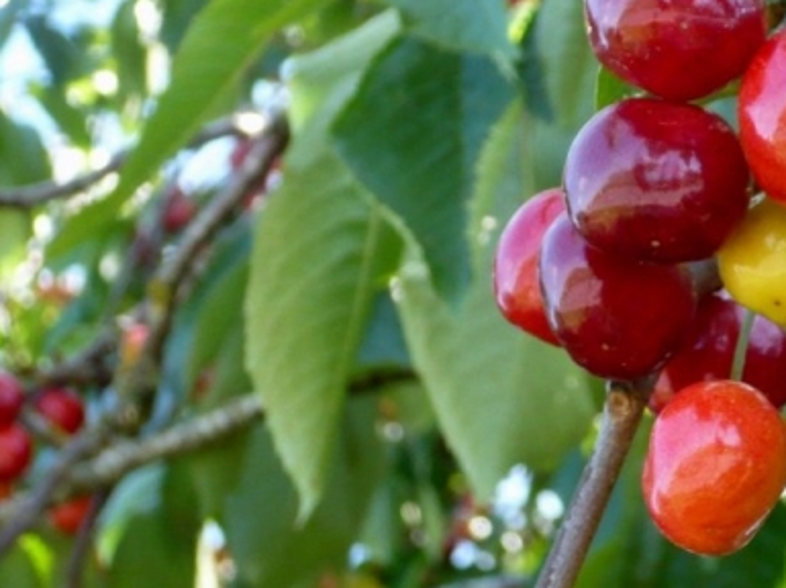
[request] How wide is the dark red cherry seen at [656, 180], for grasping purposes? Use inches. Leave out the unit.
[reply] 0.8
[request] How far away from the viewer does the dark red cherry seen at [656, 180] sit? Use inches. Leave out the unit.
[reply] 9.5
